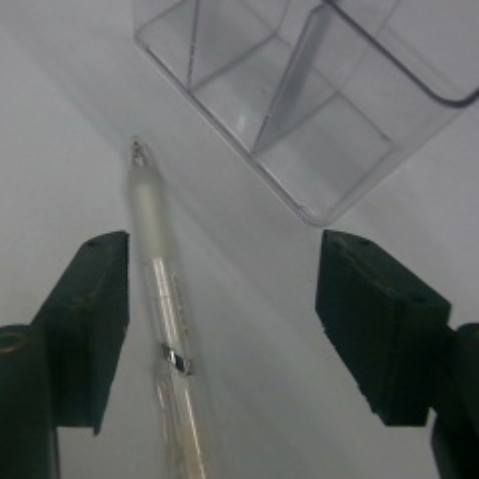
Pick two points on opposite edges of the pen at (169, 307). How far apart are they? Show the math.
True size ≈ 1.2 cm
Edges: (151, 310), (183, 306)
Size in the image = √((183 − 151)² + (310 − 306)²) = 32 px
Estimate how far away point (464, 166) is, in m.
0.188
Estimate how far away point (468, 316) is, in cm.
16.9
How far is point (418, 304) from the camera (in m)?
0.069
